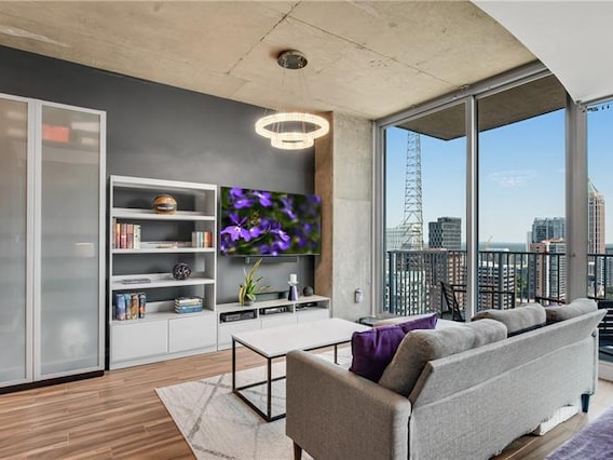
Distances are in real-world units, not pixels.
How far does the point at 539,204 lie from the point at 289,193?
2869mm

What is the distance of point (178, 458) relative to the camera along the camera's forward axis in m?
2.09

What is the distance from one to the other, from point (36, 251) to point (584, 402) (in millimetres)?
4466

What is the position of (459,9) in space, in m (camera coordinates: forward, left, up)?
(2.75, -1.16, 1.68)

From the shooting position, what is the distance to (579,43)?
2.46 metres

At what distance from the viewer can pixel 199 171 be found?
439 cm

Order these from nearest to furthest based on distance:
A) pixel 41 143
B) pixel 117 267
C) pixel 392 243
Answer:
1. pixel 41 143
2. pixel 117 267
3. pixel 392 243

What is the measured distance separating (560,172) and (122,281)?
181 inches

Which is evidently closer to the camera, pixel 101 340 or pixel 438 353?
pixel 438 353

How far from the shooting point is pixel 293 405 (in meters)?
1.99

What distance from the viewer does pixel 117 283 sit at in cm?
368

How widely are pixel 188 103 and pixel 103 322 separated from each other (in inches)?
103

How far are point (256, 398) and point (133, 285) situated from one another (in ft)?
5.72

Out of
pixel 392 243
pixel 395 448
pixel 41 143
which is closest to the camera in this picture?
pixel 395 448

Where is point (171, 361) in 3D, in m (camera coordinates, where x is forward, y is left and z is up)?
(3.76, 1.41, -1.37)

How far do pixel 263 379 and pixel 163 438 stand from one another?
1076mm

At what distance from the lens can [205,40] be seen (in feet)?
10.5

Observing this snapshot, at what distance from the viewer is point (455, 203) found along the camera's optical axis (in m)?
4.46

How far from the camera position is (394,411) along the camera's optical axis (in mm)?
1452

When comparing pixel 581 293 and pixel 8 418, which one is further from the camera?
pixel 581 293

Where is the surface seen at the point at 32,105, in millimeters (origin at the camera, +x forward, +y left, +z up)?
(3065, 2336, 1064)

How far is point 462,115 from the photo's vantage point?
4.48 metres

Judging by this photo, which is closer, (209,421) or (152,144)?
(209,421)
